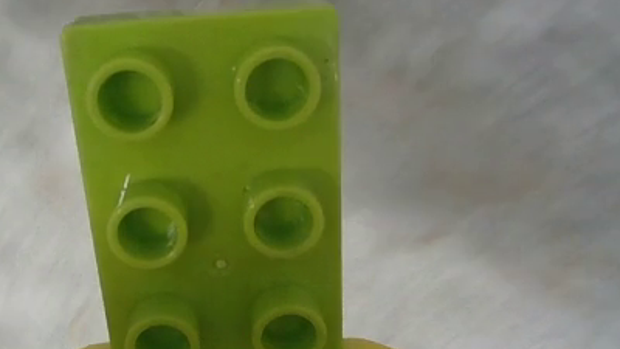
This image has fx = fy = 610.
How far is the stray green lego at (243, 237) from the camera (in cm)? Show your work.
True span ≈ 3.0 cm
Opposite edges: (94, 244), (339, 233)
Span in pixels = √((339 - 94)² + (244 - 233)²) = 245 px
Depth = focal length · true span / span in pixels = 610 · 3.0 / 245 = 7.5 cm
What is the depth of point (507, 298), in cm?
21.9
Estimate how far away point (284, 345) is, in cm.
7.6
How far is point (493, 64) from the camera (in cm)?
22.8
